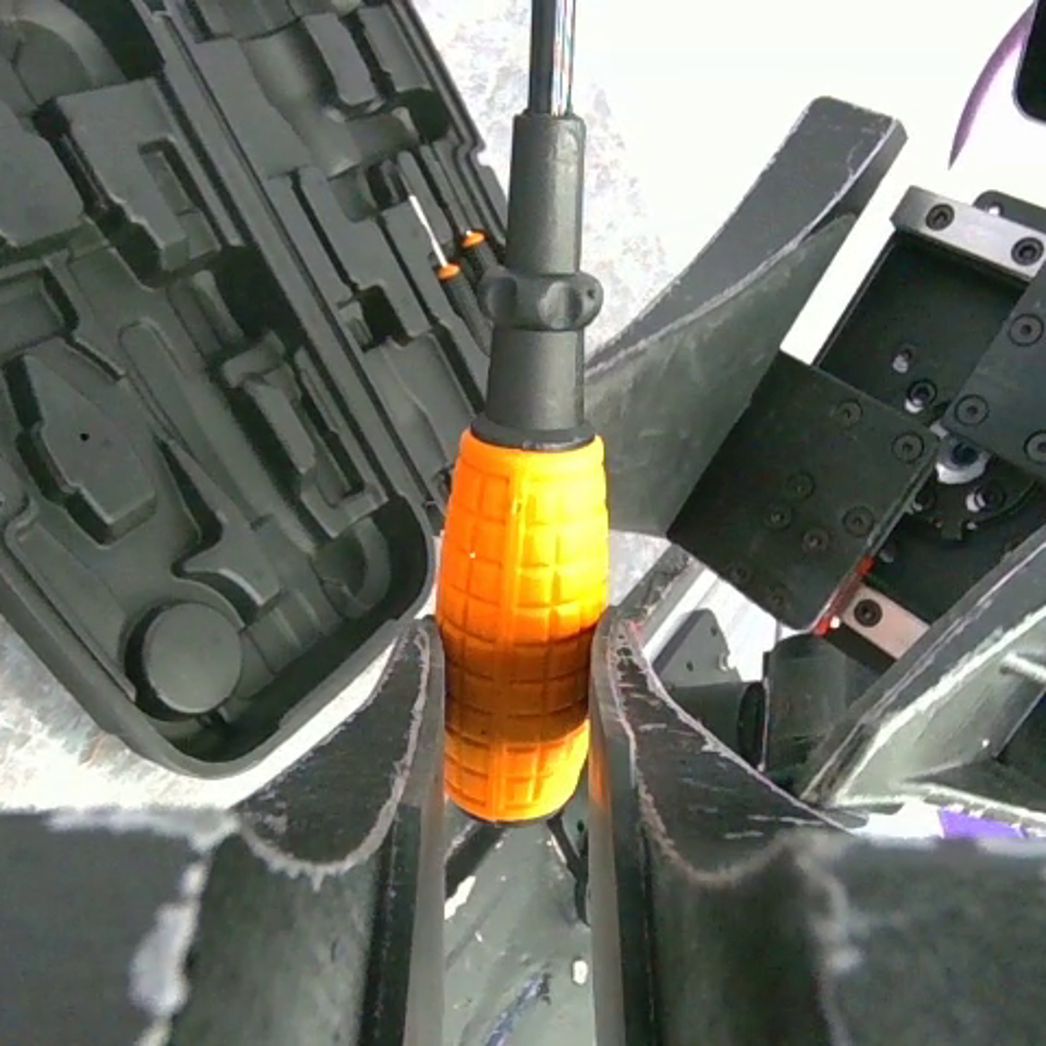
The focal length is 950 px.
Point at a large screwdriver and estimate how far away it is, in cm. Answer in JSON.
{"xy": [526, 502], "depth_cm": 12.7}
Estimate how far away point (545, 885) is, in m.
0.431
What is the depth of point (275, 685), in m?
0.332
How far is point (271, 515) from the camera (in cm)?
34.2
